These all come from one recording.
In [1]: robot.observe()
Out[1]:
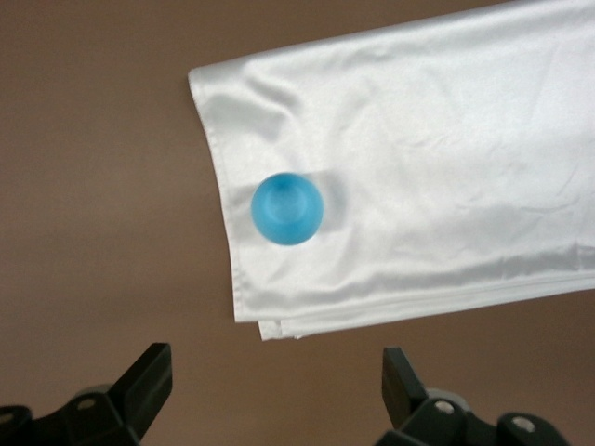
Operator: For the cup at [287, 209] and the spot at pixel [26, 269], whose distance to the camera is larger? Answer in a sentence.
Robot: The spot at pixel [26, 269] is further away.
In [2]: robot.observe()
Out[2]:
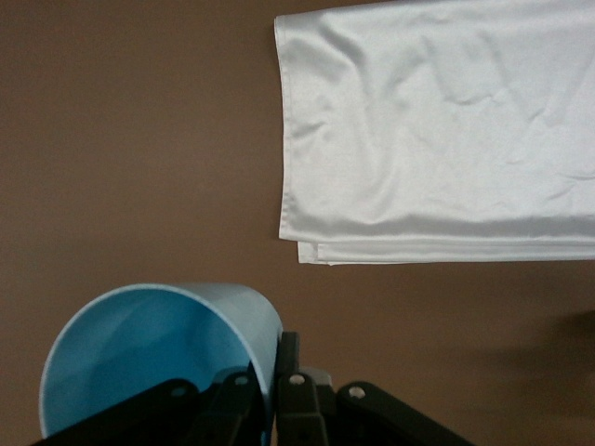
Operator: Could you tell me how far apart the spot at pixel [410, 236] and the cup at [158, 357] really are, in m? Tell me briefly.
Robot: Around 0.402 m.
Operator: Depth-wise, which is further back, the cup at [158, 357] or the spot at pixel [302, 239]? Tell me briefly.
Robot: The spot at pixel [302, 239], by depth.
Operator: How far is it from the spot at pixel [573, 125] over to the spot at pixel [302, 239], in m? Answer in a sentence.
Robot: The distance is about 0.389 m.
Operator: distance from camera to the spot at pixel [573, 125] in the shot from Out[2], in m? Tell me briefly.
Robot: Roughly 0.465 m from the viewpoint.
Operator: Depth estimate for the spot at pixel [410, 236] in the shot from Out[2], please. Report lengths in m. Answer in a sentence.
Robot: That's 0.508 m.
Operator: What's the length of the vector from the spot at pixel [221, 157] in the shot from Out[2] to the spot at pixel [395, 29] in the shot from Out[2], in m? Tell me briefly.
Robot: 0.302 m or so.
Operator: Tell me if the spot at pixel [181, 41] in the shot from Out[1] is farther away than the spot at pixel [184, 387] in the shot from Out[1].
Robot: no
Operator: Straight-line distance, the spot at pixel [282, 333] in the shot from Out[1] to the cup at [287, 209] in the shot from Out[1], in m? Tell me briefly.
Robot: 0.195 m
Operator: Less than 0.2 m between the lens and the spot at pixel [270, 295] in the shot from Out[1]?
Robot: no
